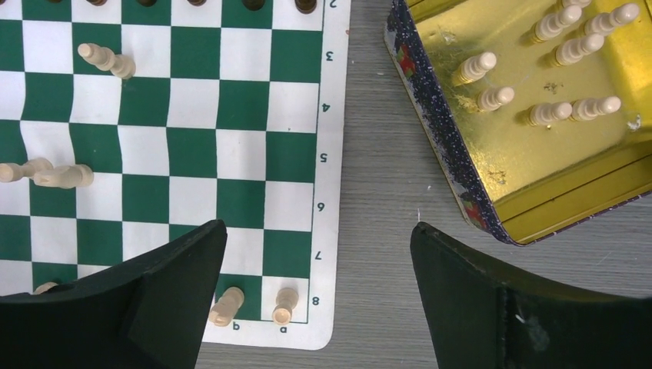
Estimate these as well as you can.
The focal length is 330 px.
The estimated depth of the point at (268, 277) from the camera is 10 inches.
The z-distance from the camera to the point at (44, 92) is 10 inches.
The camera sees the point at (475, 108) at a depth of 9 inches.
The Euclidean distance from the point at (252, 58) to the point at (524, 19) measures 8 inches.
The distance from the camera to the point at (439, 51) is 9 inches.
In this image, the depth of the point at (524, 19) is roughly 9 inches.
